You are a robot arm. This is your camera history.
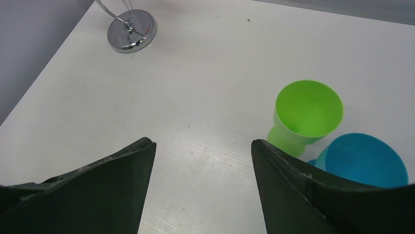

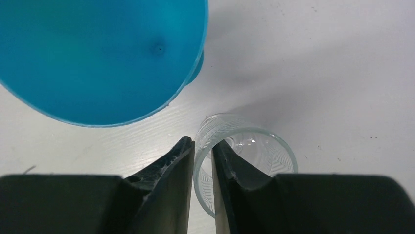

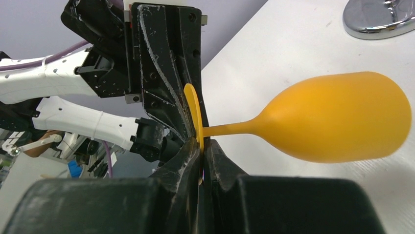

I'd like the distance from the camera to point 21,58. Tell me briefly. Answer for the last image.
The range from the camera to point 21,58 is 59.2 cm.
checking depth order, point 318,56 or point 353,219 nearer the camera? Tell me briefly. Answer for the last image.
Between point 318,56 and point 353,219, the one closer to the camera is point 353,219.
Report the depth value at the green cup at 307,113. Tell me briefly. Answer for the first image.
In camera coordinates, the green cup at 307,113 has a depth of 32.4 cm.
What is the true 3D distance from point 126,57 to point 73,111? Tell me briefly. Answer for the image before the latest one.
Measured in 3D, the distance from point 126,57 to point 73,111 is 7.9 cm.
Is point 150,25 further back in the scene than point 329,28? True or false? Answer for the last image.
False
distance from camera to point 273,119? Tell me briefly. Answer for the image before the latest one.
In camera coordinates, point 273,119 has a depth of 24.4 cm.
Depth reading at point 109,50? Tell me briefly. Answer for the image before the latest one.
The camera is separated from point 109,50 by 13.8 cm.
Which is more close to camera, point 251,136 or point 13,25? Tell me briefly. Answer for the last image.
Between point 251,136 and point 13,25, the one closer to the camera is point 251,136.
